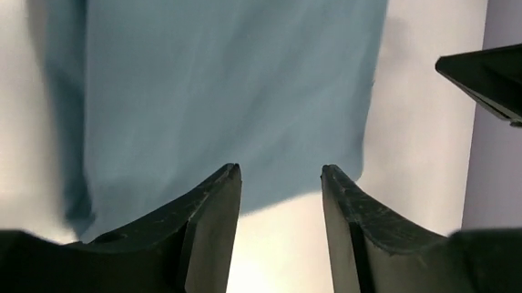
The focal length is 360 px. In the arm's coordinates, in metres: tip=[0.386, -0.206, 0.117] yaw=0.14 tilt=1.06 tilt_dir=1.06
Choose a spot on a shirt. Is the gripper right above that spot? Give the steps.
Shirt: at (228, 63)
Spot straight below the gripper: (163, 145)
Error right in the image ≈ 0.048 m
Error up in the image ≈ 0.051 m
Image right, in the arm's axes = (cos(yaw), sin(yaw)) = (cos(0.14), sin(0.14)) = (0.990, 0.140)
Image up, in the arm's axes = (-sin(yaw), cos(yaw)) = (-0.140, 0.990)
Move = error right × image right + error up × image up = 0.048 × (0.990, 0.140) + 0.051 × (-0.140, 0.990) = (0.040, 0.057) m
New position = tip + move = (0.386, -0.206) + (0.040, 0.057) = (0.426, -0.149) m
Distance to move = √(0.040² + 0.057²) = 0.070 m
Lined up (within 0.02 m)? 0.070 ≥ 0.02, so no
